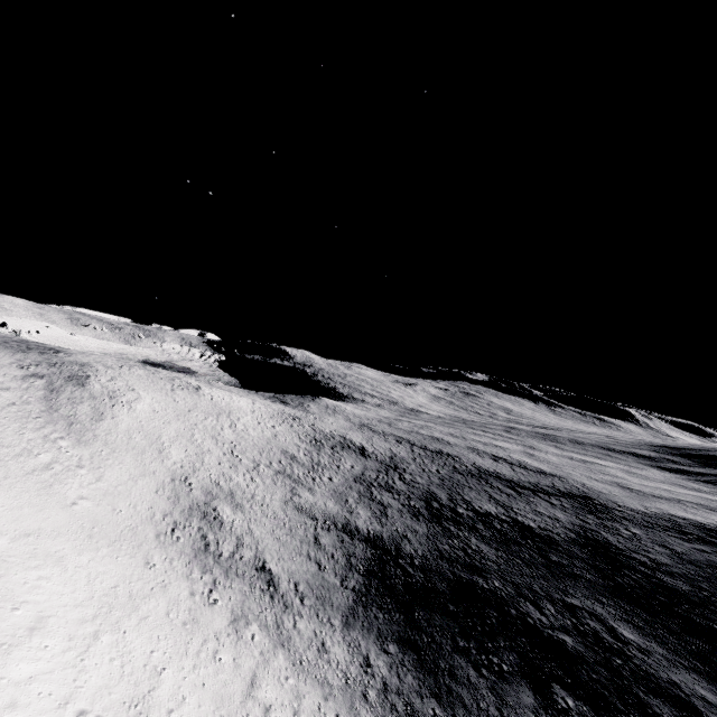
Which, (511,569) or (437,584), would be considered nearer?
(437,584)

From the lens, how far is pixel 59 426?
39969 millimetres

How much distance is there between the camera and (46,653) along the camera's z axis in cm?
1828

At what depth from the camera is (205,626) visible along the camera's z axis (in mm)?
26562

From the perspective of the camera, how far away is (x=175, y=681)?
818 inches

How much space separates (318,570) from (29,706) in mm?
25384

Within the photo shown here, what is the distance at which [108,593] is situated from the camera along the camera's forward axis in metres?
25.1

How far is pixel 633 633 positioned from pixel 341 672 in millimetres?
27499

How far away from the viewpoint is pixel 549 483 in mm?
73562

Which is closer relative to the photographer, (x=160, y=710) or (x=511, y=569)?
(x=160, y=710)

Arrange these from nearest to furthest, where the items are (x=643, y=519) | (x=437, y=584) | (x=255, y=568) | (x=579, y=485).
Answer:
(x=255, y=568)
(x=437, y=584)
(x=643, y=519)
(x=579, y=485)

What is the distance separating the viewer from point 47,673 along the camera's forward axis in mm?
17297

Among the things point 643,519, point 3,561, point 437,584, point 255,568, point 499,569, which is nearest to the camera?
point 3,561

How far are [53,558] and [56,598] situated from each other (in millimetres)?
4070

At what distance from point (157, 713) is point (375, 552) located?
27525 mm

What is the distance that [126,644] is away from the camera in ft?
71.3

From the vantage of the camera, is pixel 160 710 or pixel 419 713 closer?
pixel 160 710

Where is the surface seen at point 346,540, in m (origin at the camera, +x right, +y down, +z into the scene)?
(-1.42, 22.04, 43.41)

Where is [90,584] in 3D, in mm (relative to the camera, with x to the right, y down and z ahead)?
(-18664, 15703, 24938)

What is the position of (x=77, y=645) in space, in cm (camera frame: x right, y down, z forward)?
(-1550, 1587, 1980)

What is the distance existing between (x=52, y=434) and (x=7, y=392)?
337 inches

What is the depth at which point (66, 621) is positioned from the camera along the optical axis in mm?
21000

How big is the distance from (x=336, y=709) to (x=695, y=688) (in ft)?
91.7
